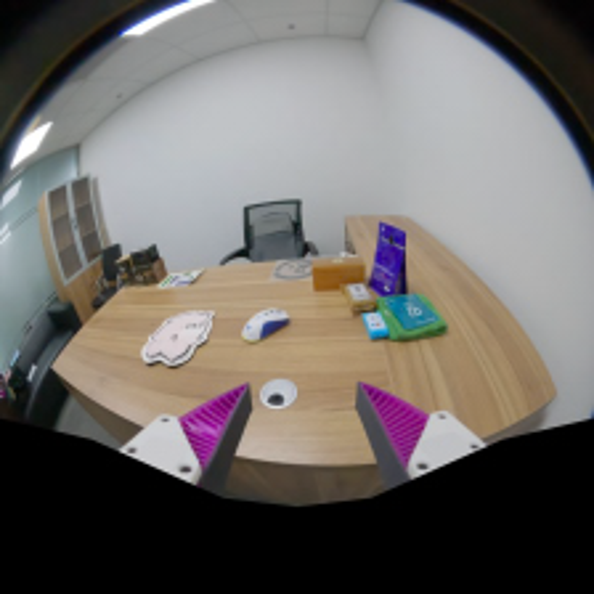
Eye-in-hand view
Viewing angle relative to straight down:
60 deg
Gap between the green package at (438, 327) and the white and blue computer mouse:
225 mm
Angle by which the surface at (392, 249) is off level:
70 deg
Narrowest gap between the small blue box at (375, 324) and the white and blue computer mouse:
191 mm
